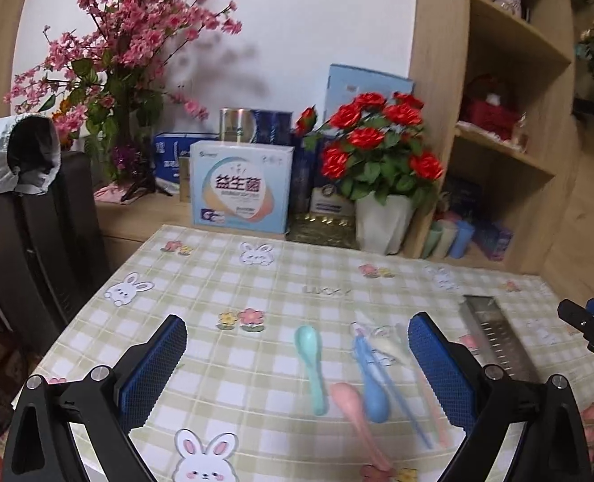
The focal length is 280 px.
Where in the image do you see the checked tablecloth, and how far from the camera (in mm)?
(226, 368), 348 mm

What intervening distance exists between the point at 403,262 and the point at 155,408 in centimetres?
61.8

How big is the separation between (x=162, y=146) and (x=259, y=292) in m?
0.69

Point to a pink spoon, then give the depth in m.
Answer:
(353, 409), 0.299 m

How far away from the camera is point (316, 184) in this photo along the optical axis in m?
0.89

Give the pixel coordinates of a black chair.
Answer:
(34, 226)

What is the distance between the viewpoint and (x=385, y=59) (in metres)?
0.75

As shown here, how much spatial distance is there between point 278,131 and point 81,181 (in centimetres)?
57.0

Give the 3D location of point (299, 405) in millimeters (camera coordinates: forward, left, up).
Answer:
(312, -4, -214)

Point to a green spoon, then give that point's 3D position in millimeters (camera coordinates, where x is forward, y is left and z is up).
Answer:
(311, 360), at (378, -21, -176)

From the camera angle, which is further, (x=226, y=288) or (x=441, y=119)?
(x=441, y=119)

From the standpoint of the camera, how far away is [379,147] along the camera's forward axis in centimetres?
49.6

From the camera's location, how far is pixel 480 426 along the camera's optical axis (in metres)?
0.05

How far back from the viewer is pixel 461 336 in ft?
1.44

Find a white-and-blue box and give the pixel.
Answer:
(240, 186)

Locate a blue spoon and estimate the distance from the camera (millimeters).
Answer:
(371, 382), 338 millimeters

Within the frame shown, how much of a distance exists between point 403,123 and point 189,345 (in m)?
0.55

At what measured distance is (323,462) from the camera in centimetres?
24.0

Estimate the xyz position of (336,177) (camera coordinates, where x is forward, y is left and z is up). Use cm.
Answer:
(58.9, -8.7, 13.9)

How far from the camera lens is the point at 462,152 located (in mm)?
856

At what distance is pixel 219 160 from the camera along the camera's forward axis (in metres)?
0.68

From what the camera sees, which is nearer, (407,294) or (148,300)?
(148,300)
